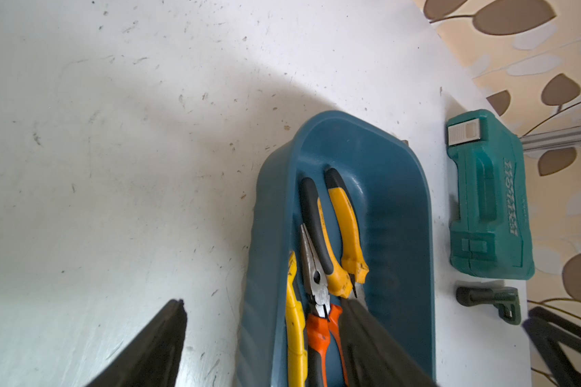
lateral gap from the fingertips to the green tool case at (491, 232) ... right by 31.8 cm
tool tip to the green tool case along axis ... 19.2 cm
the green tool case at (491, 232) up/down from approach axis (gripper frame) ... down by 11.7 cm
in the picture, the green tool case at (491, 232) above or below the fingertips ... above
